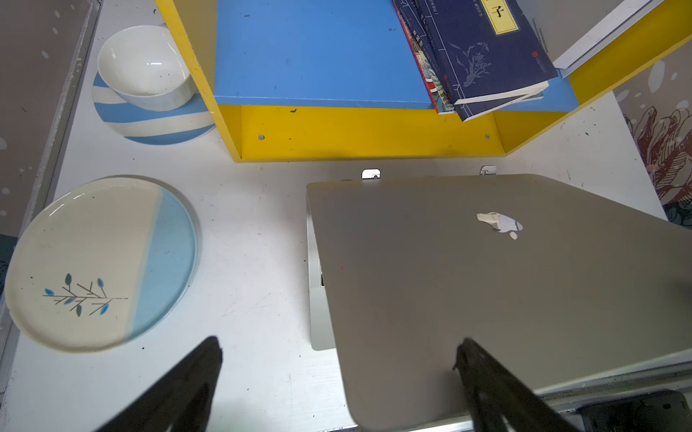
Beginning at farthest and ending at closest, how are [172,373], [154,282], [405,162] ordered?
[405,162]
[154,282]
[172,373]

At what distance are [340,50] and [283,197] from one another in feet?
0.684

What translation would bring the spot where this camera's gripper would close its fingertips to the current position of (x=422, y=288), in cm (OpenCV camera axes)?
(4.9, -0.6, 5.4)

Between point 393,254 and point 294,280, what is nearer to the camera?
point 393,254

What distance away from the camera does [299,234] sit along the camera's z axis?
37.6 centimetres

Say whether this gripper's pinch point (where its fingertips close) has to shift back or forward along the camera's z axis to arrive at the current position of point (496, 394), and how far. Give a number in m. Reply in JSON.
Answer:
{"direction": "back", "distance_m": 0.021}

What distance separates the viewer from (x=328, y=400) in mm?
323

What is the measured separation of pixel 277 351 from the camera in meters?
0.328

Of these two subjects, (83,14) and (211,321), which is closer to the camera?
(211,321)

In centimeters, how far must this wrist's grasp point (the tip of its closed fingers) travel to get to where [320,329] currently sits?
25.6

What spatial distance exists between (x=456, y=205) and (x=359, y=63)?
0.651 ft

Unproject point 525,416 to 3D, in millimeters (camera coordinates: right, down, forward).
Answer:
(48, 51, 64)

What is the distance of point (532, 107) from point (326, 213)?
333 mm

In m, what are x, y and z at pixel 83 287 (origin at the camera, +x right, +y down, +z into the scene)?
(-0.324, 0.090, 0.305)

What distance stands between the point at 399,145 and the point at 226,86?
0.955 feet

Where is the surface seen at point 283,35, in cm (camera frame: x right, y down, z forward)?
(-7.0, -19.9, 29.3)

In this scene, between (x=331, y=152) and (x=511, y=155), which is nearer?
(x=331, y=152)

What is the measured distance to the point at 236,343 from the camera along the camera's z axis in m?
0.323

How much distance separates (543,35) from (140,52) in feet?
1.916

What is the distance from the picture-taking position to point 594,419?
0.364 metres

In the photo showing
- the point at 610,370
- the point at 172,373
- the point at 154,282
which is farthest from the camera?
the point at 154,282

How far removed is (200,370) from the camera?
0.081 meters

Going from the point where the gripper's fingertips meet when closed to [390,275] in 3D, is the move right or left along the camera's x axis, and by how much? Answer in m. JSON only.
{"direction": "right", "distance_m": 0.032}

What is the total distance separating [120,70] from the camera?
0.350 metres

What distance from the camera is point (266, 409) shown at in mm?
309

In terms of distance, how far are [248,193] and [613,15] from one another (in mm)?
500

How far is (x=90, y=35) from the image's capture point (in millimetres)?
463
